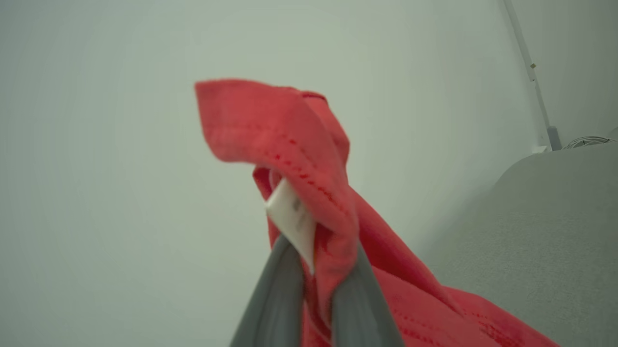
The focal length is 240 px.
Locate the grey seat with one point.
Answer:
(545, 231)

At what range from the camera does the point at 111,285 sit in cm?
37.0

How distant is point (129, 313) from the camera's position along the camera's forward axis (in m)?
0.378

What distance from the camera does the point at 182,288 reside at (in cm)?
40.9
